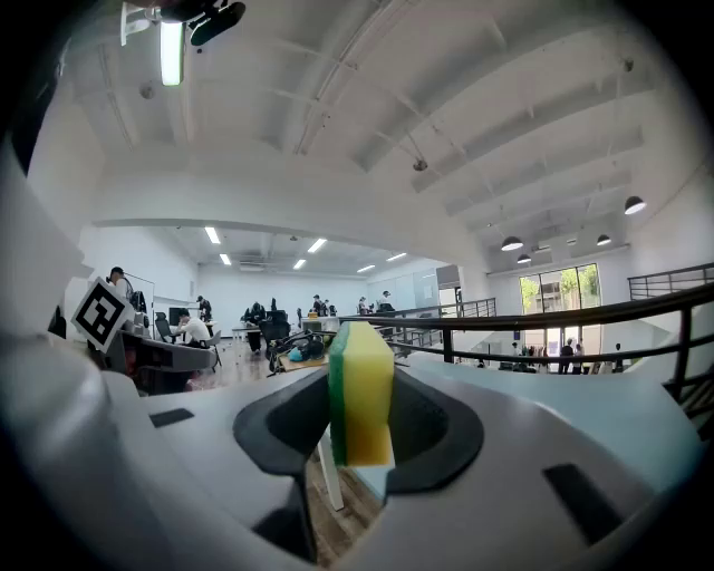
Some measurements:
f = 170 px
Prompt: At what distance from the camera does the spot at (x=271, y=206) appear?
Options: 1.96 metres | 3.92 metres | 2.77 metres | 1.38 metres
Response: 1.96 metres

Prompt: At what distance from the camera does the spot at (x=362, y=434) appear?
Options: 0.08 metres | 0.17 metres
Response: 0.08 metres

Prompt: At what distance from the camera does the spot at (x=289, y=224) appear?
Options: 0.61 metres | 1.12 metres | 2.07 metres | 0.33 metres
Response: 2.07 metres

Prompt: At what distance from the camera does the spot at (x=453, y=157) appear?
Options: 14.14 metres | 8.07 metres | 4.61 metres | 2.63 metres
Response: 2.63 metres

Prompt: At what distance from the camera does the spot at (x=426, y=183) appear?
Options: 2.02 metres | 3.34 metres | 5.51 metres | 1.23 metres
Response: 3.34 metres

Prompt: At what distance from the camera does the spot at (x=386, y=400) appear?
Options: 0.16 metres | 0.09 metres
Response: 0.09 metres

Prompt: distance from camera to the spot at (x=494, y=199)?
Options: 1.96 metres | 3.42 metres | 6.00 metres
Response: 3.42 metres

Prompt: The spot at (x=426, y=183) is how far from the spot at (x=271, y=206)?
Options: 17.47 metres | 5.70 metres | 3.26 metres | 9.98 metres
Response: 3.26 metres

